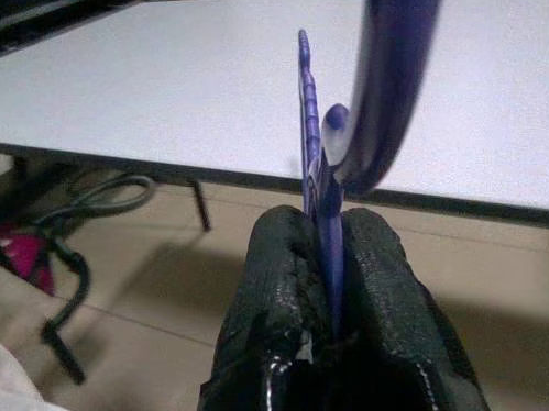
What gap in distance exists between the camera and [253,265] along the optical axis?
73mm

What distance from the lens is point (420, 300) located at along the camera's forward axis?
6.5 cm

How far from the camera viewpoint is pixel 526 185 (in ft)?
0.882

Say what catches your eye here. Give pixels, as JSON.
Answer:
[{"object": "purple hanger", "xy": [395, 58]}]

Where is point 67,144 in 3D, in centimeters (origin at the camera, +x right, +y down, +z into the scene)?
(-19.9, -5.9, 43.7)

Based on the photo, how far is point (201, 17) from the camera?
0.829 m

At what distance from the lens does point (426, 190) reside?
0.925 feet

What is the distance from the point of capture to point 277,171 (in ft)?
1.073

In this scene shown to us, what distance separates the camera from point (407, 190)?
287mm

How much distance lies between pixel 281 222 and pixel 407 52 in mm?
36

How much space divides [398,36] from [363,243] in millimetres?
33

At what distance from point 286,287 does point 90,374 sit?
42.63 inches

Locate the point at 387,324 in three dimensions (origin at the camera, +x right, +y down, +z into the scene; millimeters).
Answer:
(15, 16, 60)

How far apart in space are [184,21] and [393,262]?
2.767ft

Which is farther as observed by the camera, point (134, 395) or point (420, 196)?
point (134, 395)

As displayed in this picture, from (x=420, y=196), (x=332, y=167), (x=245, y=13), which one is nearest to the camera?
(x=332, y=167)

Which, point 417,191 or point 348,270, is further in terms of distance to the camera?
point 417,191

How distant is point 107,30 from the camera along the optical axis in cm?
85.0
